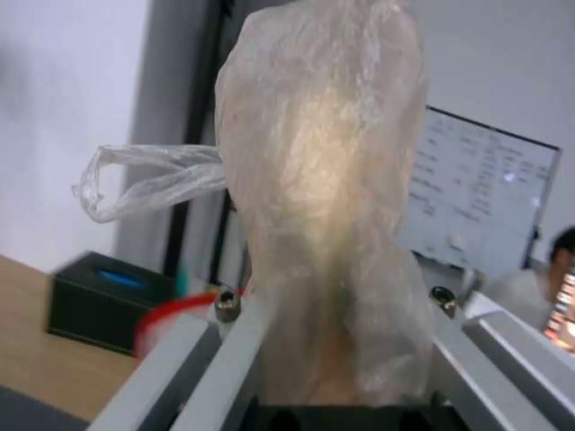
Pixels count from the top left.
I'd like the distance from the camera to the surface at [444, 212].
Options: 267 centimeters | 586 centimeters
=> 267 centimeters
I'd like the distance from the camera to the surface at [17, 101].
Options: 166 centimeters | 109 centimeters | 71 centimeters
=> 71 centimeters
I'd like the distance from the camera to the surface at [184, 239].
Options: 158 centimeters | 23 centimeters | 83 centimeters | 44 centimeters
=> 83 centimeters
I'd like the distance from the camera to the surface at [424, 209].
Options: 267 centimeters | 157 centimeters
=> 267 centimeters
